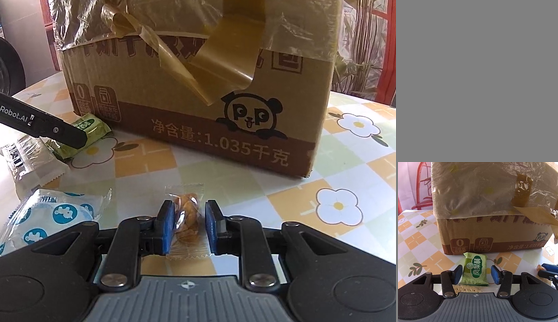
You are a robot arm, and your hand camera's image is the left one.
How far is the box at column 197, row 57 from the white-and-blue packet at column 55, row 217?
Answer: 12.4 cm
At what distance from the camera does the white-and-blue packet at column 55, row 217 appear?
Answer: 13.6 cm
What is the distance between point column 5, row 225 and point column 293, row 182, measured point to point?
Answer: 24.7 cm
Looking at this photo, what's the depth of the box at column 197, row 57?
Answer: 11.0 cm
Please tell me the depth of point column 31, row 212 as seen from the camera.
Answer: 13.5 cm
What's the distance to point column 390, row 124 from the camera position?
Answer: 25.4 cm
